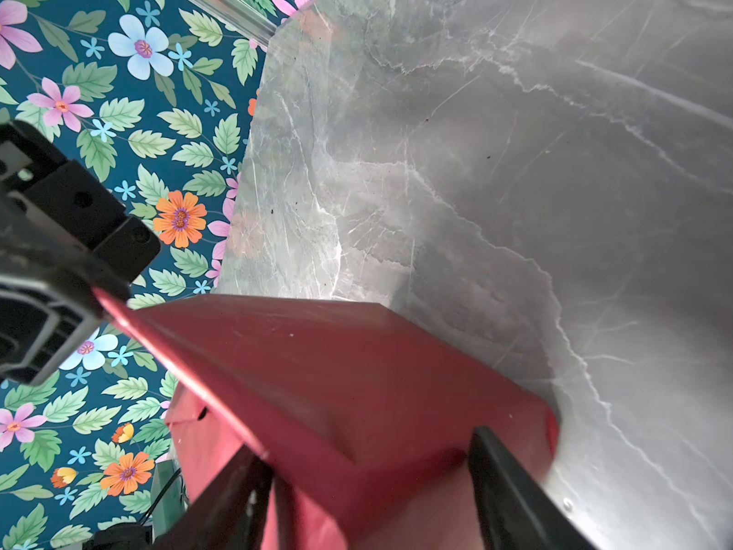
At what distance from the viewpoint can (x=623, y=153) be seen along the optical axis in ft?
0.482

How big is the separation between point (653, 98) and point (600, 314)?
9.8 centimetres

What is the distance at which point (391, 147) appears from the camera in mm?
273

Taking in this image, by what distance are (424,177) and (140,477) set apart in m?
0.848

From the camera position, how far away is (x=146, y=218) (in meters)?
0.585

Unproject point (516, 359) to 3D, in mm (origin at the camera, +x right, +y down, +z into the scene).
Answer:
(85, 44, 173)

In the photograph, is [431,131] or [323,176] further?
[323,176]

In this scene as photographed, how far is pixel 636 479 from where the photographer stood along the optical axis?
0.431ft

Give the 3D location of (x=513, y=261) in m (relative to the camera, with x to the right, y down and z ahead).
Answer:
(0.087, -0.007, 0.181)

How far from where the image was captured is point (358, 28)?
34.0 centimetres

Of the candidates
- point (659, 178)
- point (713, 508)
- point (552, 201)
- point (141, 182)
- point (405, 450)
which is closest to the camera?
point (405, 450)

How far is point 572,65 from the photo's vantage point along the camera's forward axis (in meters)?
0.168

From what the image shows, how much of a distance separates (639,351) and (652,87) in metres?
0.116

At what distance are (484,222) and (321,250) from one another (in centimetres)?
18.8

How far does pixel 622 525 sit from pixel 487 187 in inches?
6.75

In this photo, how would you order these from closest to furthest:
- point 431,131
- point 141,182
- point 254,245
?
point 431,131, point 254,245, point 141,182

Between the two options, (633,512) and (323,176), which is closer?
(633,512)

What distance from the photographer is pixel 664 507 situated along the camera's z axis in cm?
12.4

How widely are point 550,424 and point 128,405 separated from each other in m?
0.775

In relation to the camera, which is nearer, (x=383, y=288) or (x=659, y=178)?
(x=659, y=178)

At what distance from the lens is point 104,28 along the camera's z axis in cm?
48.7

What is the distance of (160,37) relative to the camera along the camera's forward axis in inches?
20.87

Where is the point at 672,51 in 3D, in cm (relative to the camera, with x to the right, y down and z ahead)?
(14.2, -9.7, 13.7)
